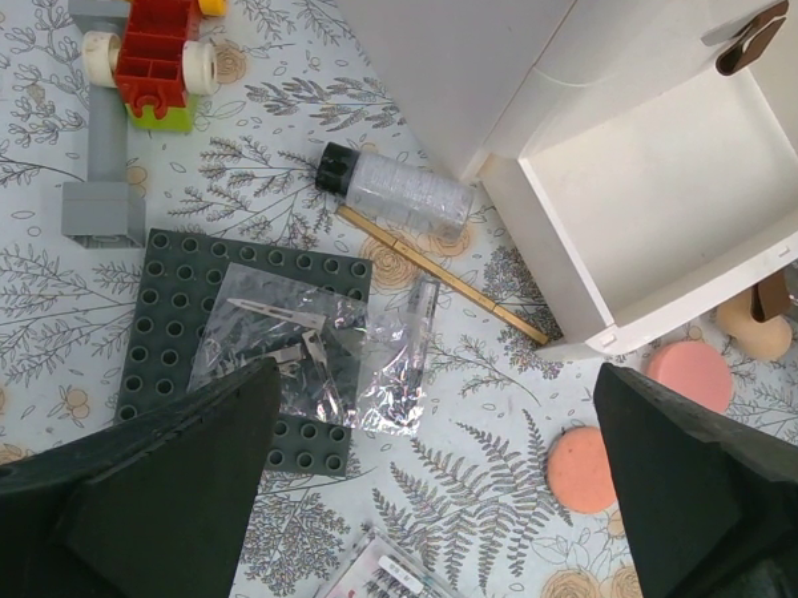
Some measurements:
<question>Where should a robot be, left or right of the grey studded baseplate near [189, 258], to push it away from the side edge of the picture it's nearest?</question>
<answer>left</answer>
<question>Would at least one of these be false in the camera view: 'the grey studded baseplate is left of the gripper', 'the gripper is right of the grey studded baseplate'?</question>
<answer>no</answer>
